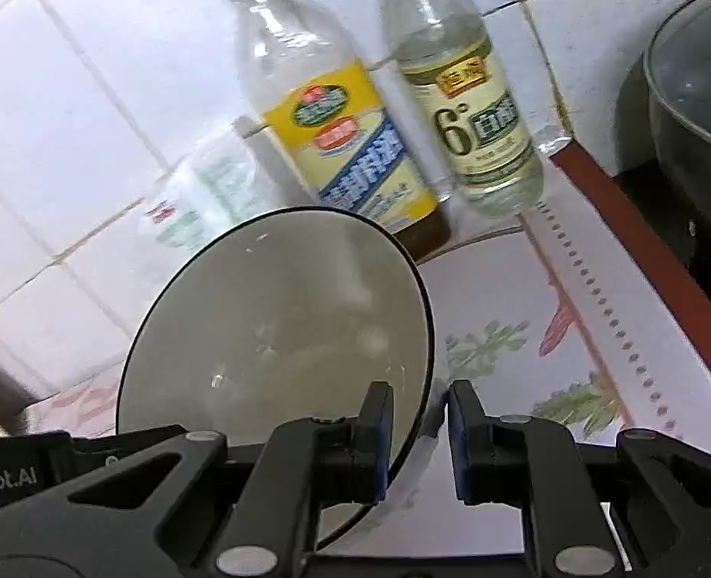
In the depth comparison of point <311, 236> and point <610, 94>, the closer one is point <311, 236>.
In the depth comparison of point <697, 113> and point <239, 28>, the closer one is point <697, 113>.
In the depth comparison of point <415, 113> and point <696, 100>, the closer one is point <696, 100>.
Point <443, 278> appears at a camera distance of four hundred eight millimetres.
The distance separating point <311, 236> and point <415, 113> is roughly two hundred sixty-three millimetres.
The 3D distance between point <443, 278> and point <239, 28> comes to two hundred thirty-three millimetres.
